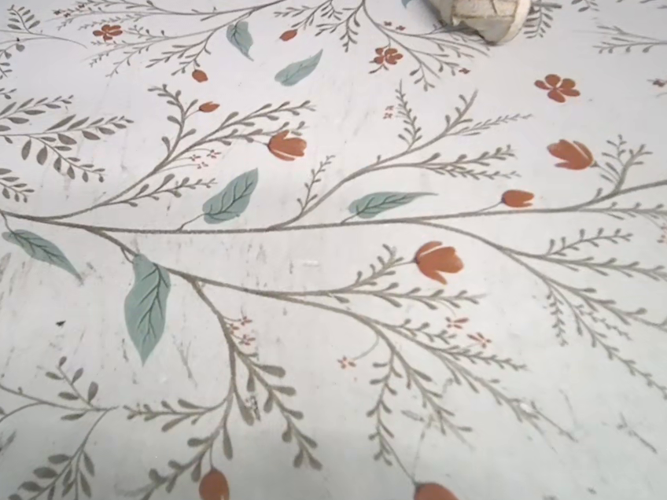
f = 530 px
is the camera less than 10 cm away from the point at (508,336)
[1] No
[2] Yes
[1]

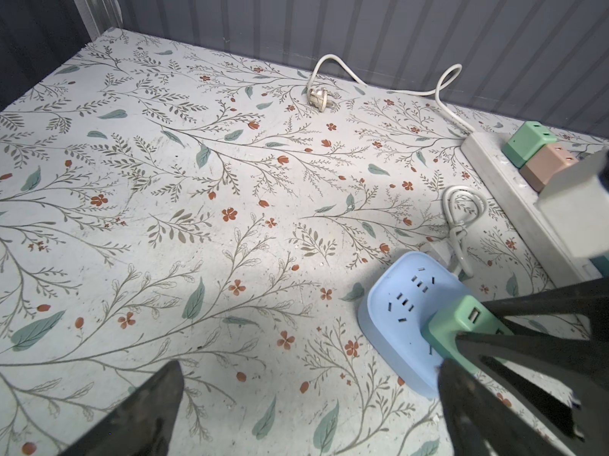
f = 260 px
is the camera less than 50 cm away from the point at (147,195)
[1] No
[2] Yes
[2]

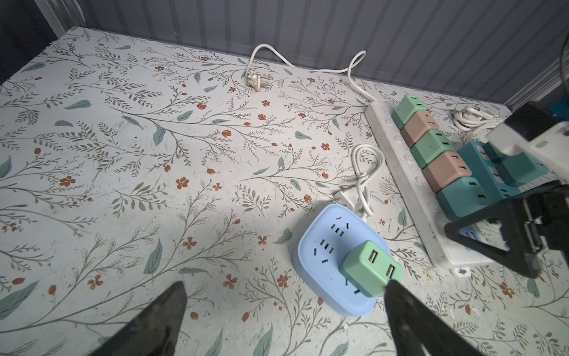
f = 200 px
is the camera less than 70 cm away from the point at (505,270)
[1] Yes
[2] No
[1]

